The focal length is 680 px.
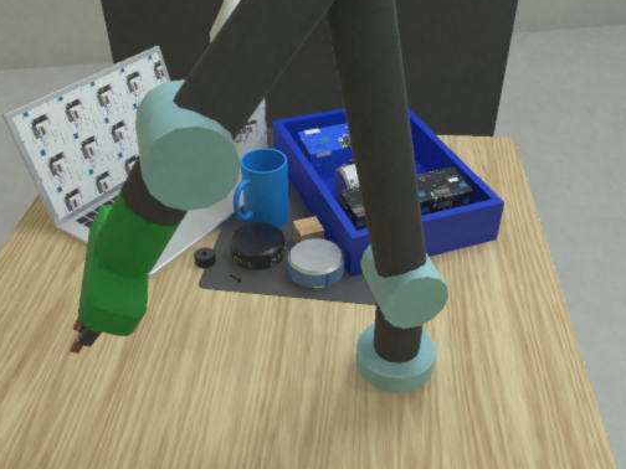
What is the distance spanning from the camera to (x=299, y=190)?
1.204 meters

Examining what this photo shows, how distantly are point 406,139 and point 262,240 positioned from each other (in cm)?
44.0

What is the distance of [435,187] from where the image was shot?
1098 millimetres

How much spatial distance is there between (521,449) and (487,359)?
0.471 feet

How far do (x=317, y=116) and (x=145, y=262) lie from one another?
720 mm

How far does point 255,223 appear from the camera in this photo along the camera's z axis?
3.575 feet

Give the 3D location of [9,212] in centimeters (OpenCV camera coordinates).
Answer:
(-118.0, -8.4, 268.8)

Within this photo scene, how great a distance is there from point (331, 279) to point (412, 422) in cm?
26.5

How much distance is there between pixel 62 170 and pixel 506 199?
2.475 feet

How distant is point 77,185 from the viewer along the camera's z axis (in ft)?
3.755

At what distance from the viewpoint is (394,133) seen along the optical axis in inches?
25.45

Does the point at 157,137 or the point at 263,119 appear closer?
the point at 157,137

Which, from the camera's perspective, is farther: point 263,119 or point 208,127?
point 263,119

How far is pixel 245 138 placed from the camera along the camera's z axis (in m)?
1.277

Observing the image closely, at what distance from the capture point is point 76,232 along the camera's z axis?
1113 mm

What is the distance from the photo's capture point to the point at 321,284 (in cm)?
100.8

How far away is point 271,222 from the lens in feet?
3.696

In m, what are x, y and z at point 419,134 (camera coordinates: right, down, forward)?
(0.198, -0.185, 1.266)

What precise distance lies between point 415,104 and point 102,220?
1.074 m

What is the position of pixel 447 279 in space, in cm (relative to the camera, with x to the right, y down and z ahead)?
(20.6, 6.9, 103.4)
